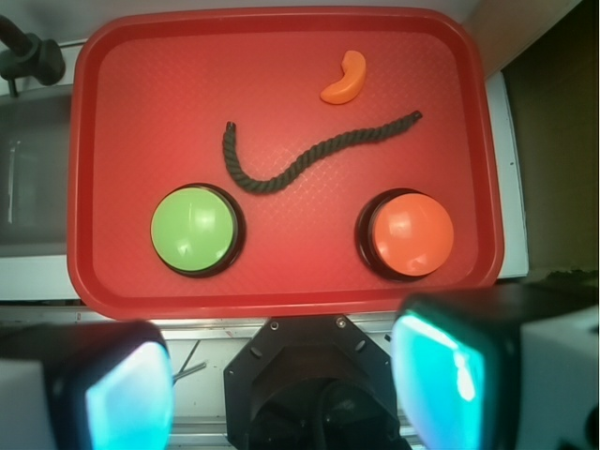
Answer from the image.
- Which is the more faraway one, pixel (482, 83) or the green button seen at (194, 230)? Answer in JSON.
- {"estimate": "pixel (482, 83)"}
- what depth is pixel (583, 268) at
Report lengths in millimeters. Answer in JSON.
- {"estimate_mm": 248}
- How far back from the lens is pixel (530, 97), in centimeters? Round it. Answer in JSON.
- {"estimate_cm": 29}
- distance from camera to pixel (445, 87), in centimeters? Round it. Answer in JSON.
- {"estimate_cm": 31}
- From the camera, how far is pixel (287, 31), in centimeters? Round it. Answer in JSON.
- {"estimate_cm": 31}
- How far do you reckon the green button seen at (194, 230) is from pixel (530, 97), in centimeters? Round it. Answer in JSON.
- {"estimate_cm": 35}
